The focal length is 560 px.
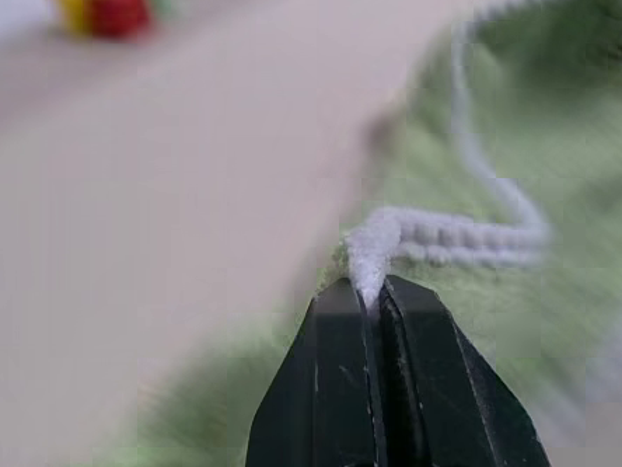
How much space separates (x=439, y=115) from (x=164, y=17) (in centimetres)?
33.1

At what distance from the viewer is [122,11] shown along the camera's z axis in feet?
1.532

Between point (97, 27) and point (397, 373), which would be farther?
point (97, 27)

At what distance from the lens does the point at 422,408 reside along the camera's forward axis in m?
0.063

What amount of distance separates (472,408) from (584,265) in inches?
5.02

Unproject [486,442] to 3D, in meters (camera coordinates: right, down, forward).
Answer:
(0.020, 0.023, 0.060)

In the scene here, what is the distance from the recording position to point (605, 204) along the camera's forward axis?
199 mm

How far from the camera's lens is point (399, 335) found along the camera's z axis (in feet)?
0.241

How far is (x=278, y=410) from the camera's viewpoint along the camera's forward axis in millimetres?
66

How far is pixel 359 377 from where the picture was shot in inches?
2.64

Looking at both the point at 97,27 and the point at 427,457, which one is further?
the point at 97,27

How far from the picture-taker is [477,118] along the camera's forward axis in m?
0.243

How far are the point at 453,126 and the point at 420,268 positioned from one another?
116mm

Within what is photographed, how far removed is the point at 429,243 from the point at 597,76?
0.169 m

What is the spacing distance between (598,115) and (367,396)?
22.6 cm

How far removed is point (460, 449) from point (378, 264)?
44 mm

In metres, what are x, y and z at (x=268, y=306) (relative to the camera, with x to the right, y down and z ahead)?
(-0.015, 0.025, 0.192)

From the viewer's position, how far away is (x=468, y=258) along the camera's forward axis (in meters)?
0.156

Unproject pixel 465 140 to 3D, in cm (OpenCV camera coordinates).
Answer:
(6.5, -3.9, 23.3)

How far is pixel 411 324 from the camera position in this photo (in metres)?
0.074
